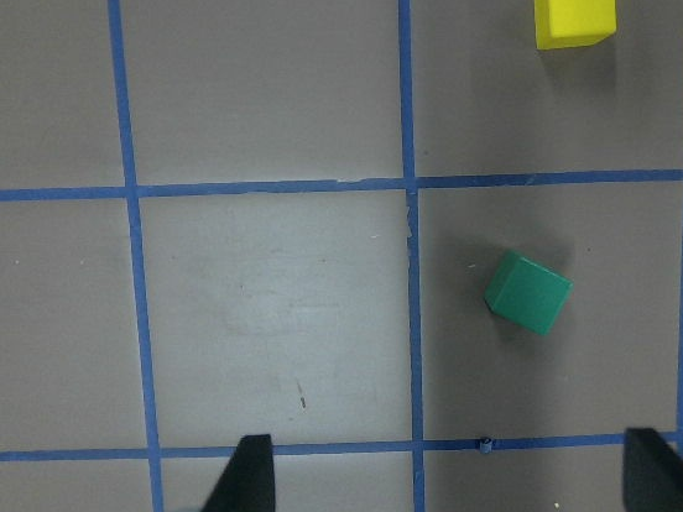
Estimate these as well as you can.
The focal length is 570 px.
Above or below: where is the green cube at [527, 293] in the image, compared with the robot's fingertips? above
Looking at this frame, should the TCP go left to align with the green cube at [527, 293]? no
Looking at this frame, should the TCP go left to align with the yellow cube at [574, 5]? no
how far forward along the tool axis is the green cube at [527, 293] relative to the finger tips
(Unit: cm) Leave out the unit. 29.2
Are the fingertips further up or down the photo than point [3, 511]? up
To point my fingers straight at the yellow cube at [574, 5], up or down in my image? up
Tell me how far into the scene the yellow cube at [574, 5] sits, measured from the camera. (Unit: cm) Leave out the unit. 42.6
